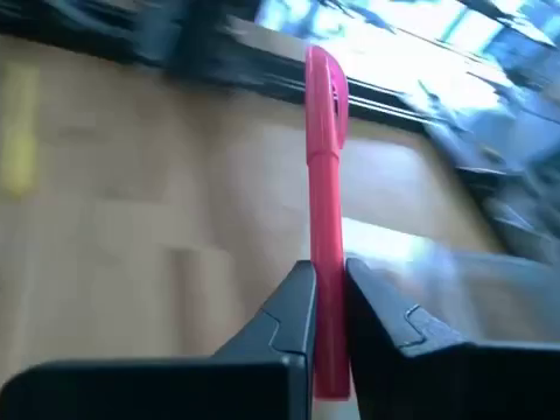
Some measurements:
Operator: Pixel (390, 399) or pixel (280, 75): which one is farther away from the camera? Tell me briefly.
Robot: Measured from the camera, the farther of pixel (390, 399) and pixel (280, 75) is pixel (280, 75).
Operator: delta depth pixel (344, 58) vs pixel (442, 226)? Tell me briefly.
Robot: Behind pixel (442, 226), at a greater camera distance, sits pixel (344, 58), by 9.0 cm.
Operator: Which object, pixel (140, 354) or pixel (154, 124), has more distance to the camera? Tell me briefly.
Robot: Ranking pixel (140, 354) and pixel (154, 124) by depth, the farther comes out as pixel (154, 124).
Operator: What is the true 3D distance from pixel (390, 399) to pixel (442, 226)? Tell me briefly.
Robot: The distance from pixel (390, 399) to pixel (442, 226) is 39.8 cm.
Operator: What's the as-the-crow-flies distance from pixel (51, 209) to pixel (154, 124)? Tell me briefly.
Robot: The segment joining pixel (51, 209) and pixel (154, 124) has a length of 11.1 cm.
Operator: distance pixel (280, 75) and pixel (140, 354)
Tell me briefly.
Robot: The vector from pixel (280, 75) to pixel (140, 354) has a length of 33.4 cm.
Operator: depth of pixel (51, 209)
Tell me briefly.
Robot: Along the camera's viewing axis, pixel (51, 209) is 22.8 cm out.
